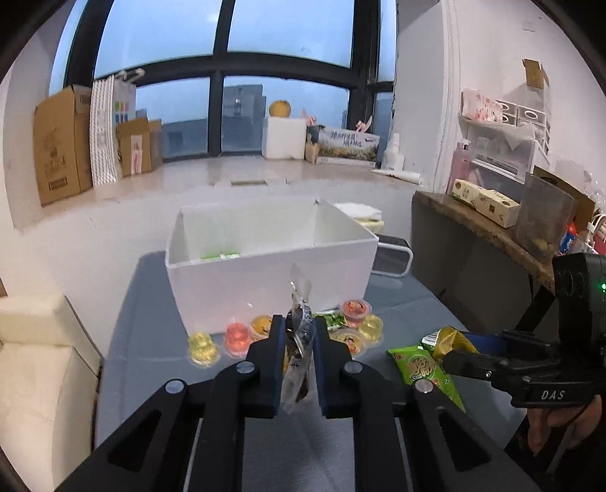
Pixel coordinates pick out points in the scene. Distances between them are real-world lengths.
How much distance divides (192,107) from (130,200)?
2.171 ft

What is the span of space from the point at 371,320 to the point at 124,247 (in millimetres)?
598

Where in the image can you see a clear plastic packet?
(299, 352)

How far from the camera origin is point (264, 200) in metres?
0.437

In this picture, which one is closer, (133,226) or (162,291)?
(162,291)

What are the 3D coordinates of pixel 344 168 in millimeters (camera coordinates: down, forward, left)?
(-355, 819, -174)

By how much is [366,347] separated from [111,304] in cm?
71.7

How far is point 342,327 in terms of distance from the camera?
0.294 metres

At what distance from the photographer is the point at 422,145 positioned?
714mm

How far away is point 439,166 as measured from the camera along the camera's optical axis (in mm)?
697

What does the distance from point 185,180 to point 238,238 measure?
26.9 cm

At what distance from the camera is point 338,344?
0.322 ft

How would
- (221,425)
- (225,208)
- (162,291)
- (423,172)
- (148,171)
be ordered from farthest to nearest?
(423,172) → (148,171) → (225,208) → (162,291) → (221,425)

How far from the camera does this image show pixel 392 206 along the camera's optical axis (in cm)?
71.6

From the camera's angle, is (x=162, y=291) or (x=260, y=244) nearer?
(x=162, y=291)

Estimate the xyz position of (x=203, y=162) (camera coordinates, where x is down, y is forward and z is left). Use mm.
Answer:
(-401, 818, 384)

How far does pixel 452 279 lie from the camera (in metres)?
1.154

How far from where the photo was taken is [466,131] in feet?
2.072

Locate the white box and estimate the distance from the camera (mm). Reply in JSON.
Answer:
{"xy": [265, 273], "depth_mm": 275}
